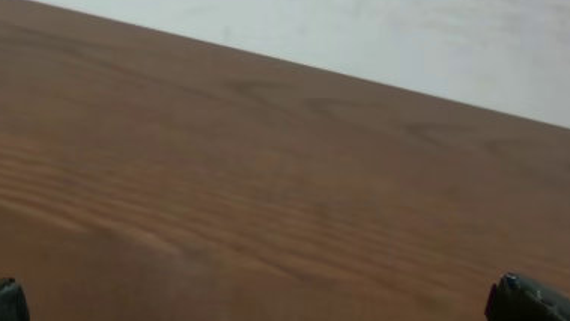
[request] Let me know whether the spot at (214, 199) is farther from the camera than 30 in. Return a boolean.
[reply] false
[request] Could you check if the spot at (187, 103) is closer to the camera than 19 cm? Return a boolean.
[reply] false
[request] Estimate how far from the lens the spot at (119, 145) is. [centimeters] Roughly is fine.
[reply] roughly 40 cm
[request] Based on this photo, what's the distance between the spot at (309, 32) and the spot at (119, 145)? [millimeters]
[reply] roughly 295 mm
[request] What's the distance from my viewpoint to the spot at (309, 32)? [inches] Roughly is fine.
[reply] roughly 23 in
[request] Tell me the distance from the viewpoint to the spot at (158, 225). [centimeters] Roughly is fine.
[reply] roughly 34 cm
